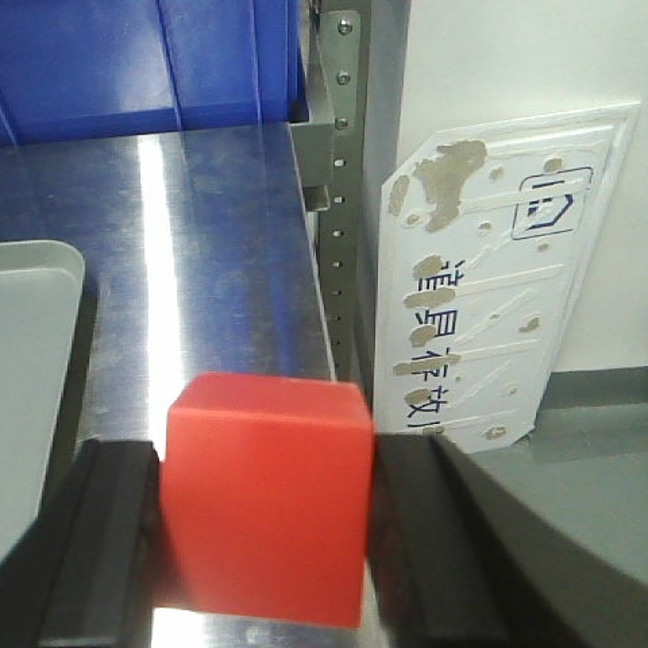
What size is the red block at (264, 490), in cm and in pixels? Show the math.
Actual span ≈ 3.6 cm
Edge pixels: (255, 616), (273, 377)
Span in pixels = √((273 - 255)² + (616 - 377)²) = 240 px
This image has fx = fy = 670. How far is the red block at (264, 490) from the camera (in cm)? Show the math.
Distance from the camera = focal length × actual span / span in pixels = 670 × 3.6 / 240 = 10.1 cm
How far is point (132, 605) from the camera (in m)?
0.074
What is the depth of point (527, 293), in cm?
95.9
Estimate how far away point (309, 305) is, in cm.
37.8
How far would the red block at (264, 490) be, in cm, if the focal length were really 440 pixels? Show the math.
Distance from the camera = focal length × actual span / span in pixels = 440 × 3.6 / 240 = 6.6 cm
